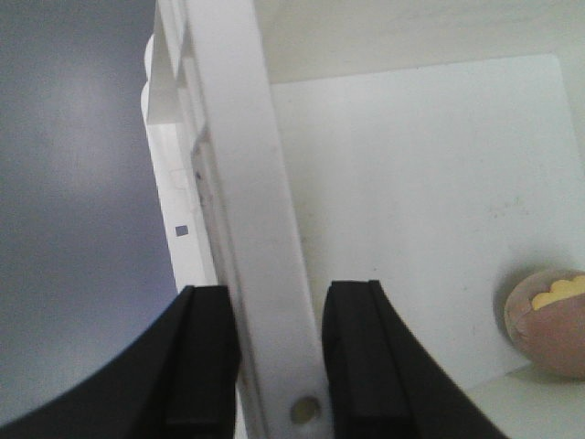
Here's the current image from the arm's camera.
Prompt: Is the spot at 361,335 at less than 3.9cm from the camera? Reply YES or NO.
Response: NO.

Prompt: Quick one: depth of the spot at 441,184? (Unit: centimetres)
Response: Roughly 36.4cm.

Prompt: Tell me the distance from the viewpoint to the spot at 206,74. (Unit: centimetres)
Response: Roughly 9.2cm.

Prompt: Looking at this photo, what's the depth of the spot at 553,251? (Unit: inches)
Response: Roughly 15.3in.

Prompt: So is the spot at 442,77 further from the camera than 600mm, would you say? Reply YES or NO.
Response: NO.

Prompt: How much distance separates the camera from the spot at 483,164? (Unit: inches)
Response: Roughly 14.9in.

